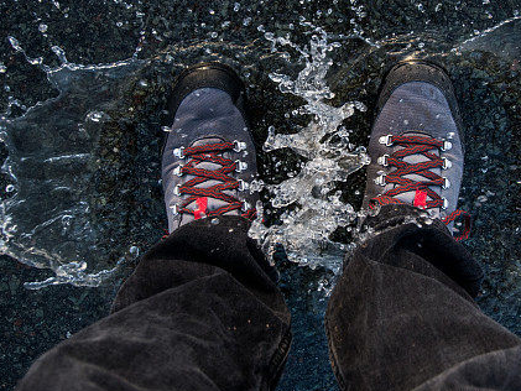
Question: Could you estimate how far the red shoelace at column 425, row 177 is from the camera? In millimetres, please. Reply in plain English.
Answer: I'd estimate 686 mm.

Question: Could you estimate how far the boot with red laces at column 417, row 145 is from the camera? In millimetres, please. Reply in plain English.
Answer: I'd estimate 688 mm.

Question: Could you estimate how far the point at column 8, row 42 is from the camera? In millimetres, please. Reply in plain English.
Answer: I'd estimate 693 mm.

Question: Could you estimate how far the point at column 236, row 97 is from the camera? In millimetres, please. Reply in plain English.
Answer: I'd estimate 706 mm.

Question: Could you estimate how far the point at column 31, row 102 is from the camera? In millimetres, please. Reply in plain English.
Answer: I'd estimate 705 mm.

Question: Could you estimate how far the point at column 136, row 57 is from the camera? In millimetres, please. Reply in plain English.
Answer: I'd estimate 700 mm.

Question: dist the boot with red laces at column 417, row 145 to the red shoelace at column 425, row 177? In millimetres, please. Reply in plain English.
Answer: That's roughly 37 mm.

